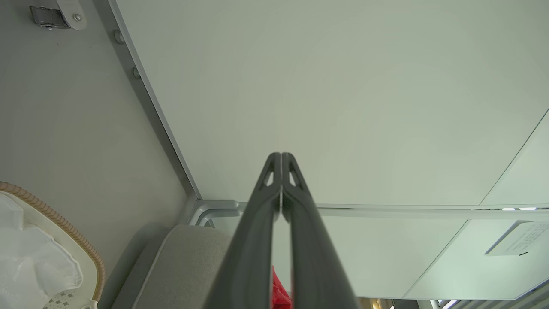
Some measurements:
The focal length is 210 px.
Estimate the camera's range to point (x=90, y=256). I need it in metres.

0.347 m.

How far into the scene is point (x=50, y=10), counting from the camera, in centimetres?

37.7 cm.

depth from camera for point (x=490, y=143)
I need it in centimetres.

56.9 cm.

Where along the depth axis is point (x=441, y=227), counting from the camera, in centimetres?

80.3 cm.

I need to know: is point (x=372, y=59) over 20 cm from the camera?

Yes.

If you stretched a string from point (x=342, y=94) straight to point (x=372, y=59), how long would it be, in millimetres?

107 mm.

